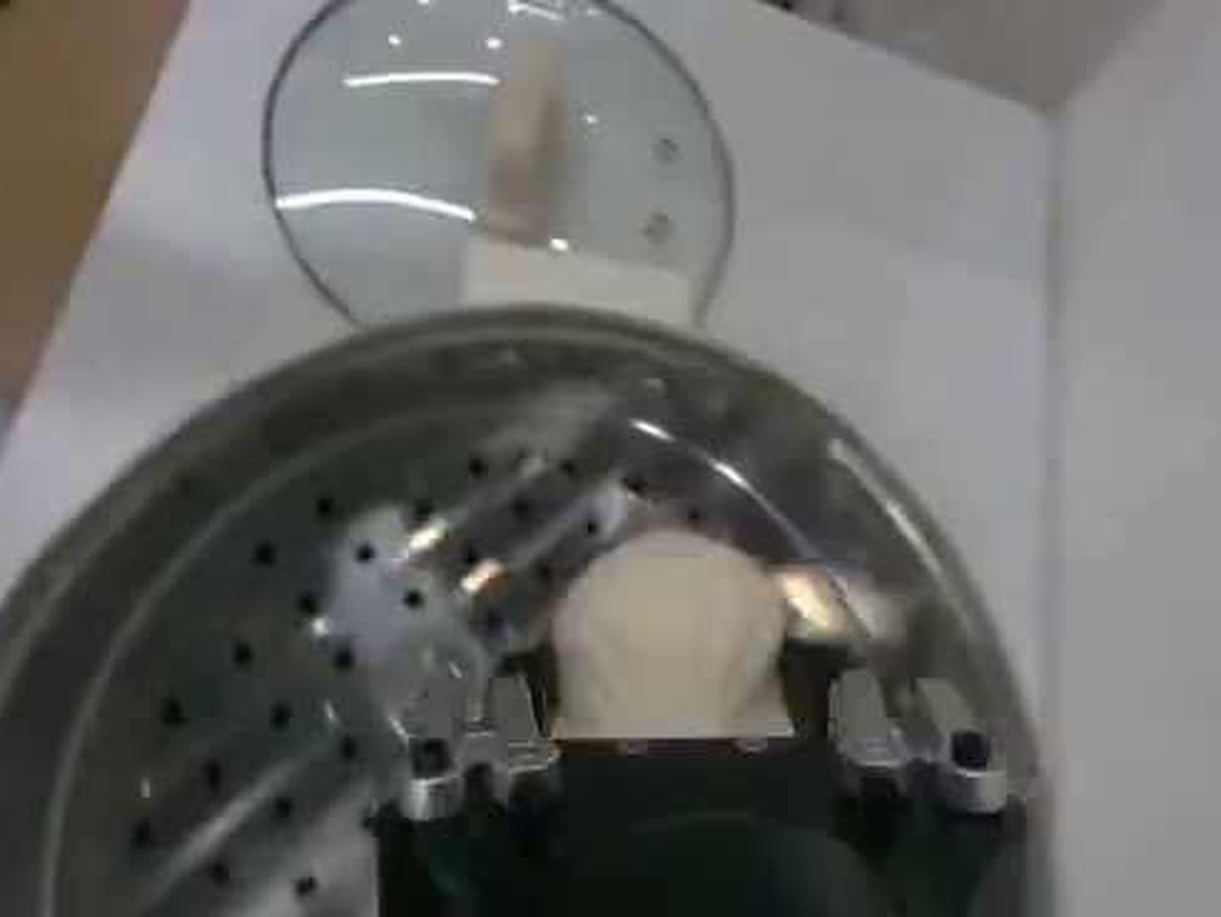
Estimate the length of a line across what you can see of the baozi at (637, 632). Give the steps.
True span: about 5.7 cm
Opposite edges: (551, 632), (783, 632)
Apparent span = 783 - 551 = 232 px
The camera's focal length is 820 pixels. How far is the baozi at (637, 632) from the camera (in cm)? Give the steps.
Distance = focal length * true span / apparent span = 820 * 5.7 / 232 = 20.1 cm
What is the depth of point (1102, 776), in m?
0.459
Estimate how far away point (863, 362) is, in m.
0.534
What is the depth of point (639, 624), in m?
0.192
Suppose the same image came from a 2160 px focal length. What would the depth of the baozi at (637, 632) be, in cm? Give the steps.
Distance = focal length * true span / apparent span = 2160 * 5.7 / 232 = 53.1 cm
